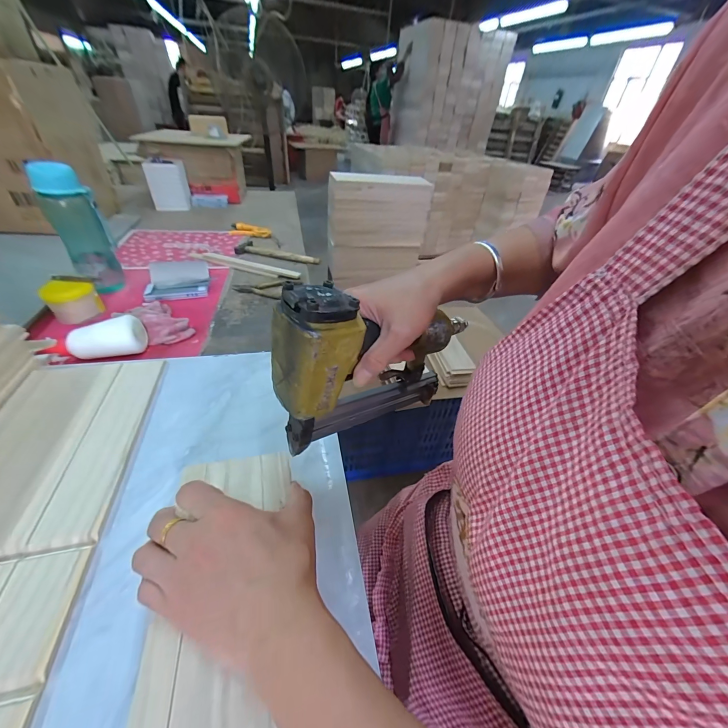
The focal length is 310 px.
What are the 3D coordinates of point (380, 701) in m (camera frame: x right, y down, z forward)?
(0.008, 0.176, 0.163)

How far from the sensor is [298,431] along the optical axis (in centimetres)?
29.5

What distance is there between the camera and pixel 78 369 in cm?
47.4

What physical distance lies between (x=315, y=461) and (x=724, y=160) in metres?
0.390

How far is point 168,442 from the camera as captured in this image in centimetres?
39.7

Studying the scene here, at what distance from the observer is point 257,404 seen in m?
0.459

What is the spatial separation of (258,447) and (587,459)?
36.2 cm

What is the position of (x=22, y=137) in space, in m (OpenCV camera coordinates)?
(-0.777, -0.516, 0.712)

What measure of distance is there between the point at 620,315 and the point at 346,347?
0.163 meters

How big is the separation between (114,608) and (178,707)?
0.419 ft

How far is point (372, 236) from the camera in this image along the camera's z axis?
93.7 centimetres

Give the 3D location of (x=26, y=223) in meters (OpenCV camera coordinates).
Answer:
(-0.899, -0.374, 0.833)

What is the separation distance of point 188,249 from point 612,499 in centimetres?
106.0

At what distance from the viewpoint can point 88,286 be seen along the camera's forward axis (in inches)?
23.48

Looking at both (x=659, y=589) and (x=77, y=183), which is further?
(x=77, y=183)

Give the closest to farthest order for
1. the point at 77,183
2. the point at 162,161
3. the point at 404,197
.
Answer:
1. the point at 77,183
2. the point at 404,197
3. the point at 162,161

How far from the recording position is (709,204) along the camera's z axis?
5.12 inches

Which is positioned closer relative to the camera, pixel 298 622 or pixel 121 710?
pixel 298 622

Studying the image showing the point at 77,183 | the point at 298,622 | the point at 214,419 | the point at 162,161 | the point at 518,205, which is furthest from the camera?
the point at 518,205

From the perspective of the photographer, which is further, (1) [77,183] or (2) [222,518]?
(1) [77,183]

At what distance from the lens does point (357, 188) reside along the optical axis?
2.768 feet

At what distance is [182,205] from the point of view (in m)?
1.187

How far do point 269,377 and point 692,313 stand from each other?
47.6cm
